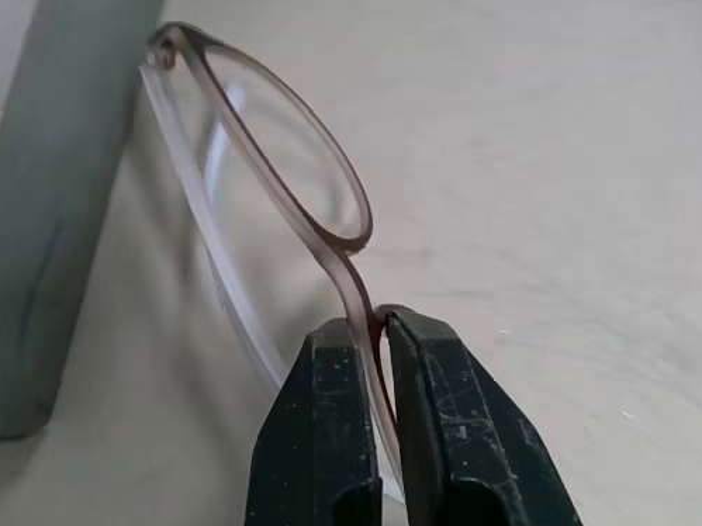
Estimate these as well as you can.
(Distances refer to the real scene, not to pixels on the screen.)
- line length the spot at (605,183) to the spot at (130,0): 13 cm
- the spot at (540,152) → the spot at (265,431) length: 11 cm
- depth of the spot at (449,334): 9 cm
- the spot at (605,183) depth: 14 cm
